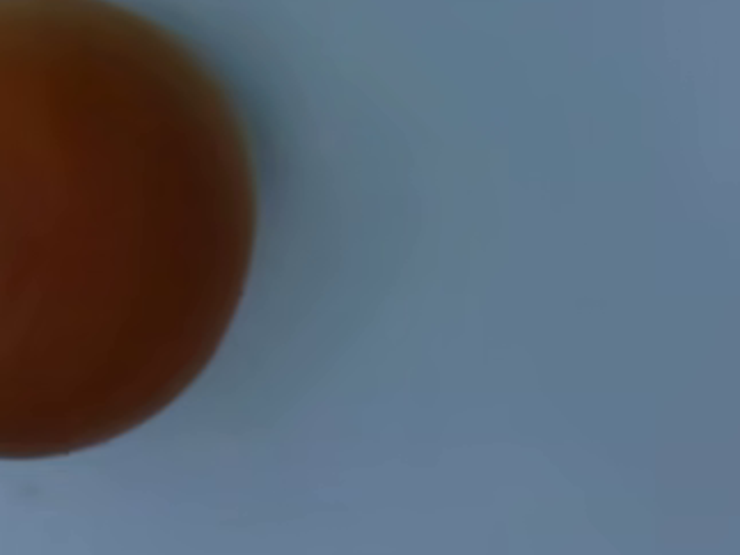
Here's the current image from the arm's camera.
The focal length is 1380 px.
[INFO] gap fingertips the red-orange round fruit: 0.065 m.
